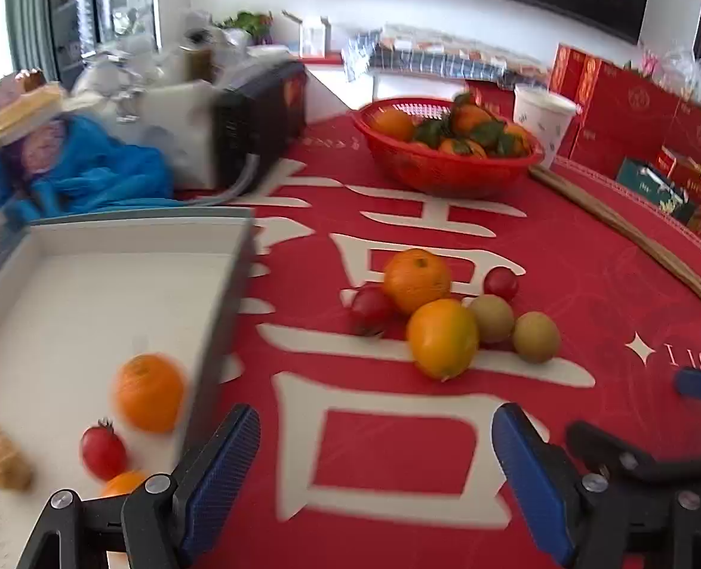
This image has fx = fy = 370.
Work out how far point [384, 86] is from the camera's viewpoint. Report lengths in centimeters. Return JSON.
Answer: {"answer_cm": 139.0}
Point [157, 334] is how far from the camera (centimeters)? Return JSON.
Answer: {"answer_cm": 18.3}
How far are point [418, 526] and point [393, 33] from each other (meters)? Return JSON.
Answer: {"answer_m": 1.681}
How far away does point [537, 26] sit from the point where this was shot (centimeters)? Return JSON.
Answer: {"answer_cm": 126.6}
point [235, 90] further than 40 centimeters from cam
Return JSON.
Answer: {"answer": false}
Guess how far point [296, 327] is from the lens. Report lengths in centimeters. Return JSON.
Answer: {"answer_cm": 19.3}
